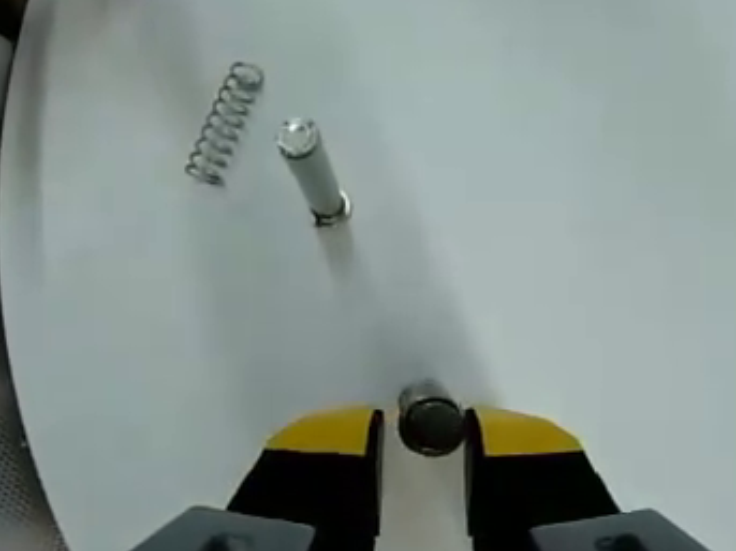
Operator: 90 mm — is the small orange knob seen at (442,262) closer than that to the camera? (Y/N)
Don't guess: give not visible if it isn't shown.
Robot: not visible
Operator: The surface at (477,224) — depth (millimetres)? Tell me briefly.
Robot: The depth is 167 mm.
Operator: The surface at (582,95) — depth (millimetres)? Tell me briefly.
Robot: The depth is 177 mm.
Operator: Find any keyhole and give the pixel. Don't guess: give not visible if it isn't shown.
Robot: not visible
Operator: Camera-to-pin seen at (428,421) range (millimetres)? Tell me briefly. Don't guess: give not visible if it isn't shown.
Robot: Roughly 123 mm.
